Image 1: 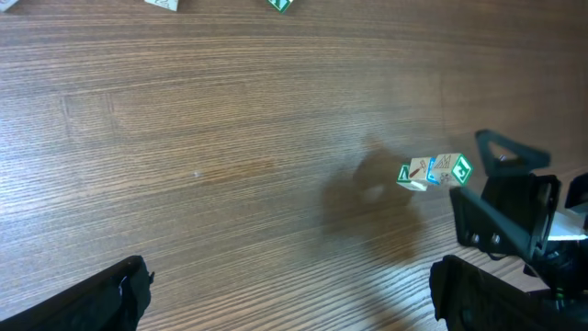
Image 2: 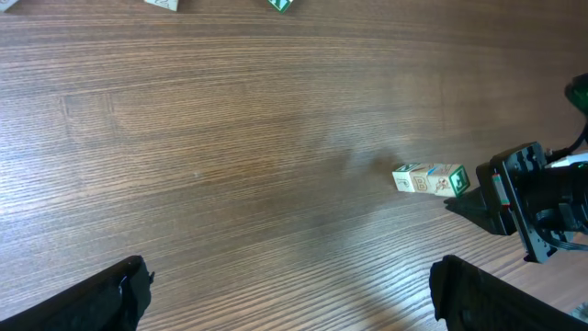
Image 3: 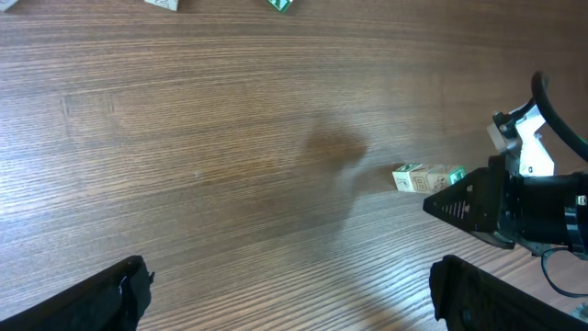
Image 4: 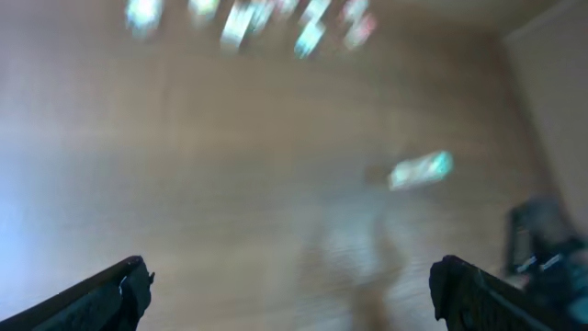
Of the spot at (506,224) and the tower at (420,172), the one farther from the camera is the spot at (506,224).
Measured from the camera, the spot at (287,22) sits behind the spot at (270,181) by 10 cm.
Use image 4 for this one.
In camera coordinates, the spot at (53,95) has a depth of 33 cm.
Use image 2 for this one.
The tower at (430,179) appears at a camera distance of 36 cm.
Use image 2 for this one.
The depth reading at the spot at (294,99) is 36 cm.
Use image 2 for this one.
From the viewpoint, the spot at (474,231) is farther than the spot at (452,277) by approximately 40 cm.
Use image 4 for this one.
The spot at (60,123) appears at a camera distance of 33 cm.
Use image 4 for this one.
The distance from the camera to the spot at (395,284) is 46 cm.
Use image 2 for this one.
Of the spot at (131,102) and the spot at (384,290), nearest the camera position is the spot at (131,102).
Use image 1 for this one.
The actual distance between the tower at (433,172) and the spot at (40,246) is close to 41 cm.
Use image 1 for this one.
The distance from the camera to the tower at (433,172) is 36 cm.
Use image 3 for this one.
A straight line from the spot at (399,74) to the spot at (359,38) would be 8 cm long.
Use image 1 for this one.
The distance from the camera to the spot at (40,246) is 26 cm.
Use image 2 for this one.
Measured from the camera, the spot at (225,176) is 32 cm away.
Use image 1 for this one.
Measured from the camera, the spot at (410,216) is 43 cm away.
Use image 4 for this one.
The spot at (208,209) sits 37 cm from the camera.
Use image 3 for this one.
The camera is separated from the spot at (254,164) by 34 cm.
